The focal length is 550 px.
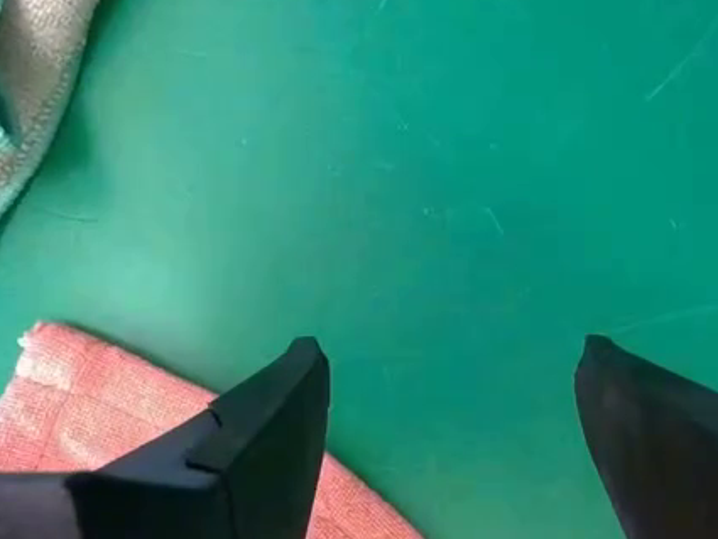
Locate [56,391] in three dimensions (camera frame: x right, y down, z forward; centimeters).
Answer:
(-7.7, 3.1, 14.5)

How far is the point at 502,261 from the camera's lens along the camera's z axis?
0.542ft

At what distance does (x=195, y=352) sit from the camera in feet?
0.506

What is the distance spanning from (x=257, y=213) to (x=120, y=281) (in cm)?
4.1

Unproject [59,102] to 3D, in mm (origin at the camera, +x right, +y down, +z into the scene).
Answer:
(-80, -45, 153)

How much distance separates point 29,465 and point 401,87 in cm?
14.6

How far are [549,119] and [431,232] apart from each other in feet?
0.182

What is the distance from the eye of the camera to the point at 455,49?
0.570ft

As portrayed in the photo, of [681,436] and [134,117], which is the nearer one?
[681,436]

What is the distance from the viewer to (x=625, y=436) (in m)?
0.083

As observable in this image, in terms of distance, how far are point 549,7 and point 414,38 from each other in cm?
4.9

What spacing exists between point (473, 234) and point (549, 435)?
64 mm

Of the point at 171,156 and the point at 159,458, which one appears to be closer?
the point at 159,458

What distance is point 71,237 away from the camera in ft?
0.511

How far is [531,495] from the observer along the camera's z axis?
15.5 centimetres

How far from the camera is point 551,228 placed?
168 mm

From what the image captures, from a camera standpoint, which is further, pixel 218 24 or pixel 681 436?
pixel 218 24

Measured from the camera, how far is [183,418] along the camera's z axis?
0.148m

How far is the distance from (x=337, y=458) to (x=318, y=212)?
0.071m

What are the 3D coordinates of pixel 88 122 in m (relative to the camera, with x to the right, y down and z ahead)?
(-0.076, -0.041, 0.159)

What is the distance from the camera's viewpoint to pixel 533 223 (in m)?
0.167
